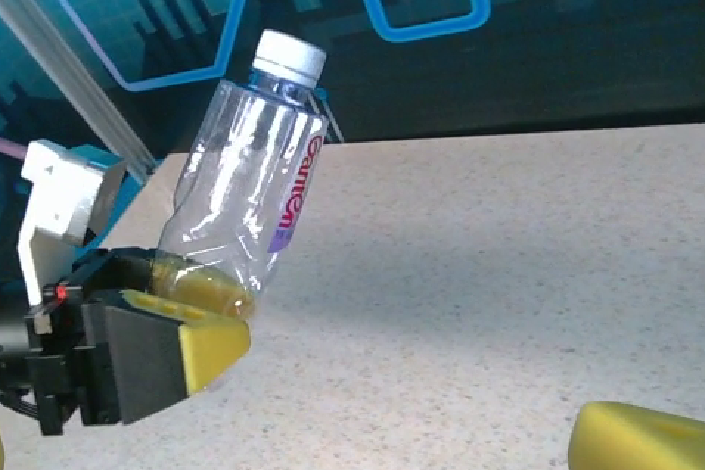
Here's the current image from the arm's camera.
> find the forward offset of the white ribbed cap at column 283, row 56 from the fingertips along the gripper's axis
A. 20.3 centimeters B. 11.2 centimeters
A. 20.3 centimeters
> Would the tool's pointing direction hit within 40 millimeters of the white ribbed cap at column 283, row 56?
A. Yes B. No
A. Yes
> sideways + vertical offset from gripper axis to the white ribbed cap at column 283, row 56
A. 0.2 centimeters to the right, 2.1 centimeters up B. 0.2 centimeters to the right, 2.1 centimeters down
A. 0.2 centimeters to the right, 2.1 centimeters up
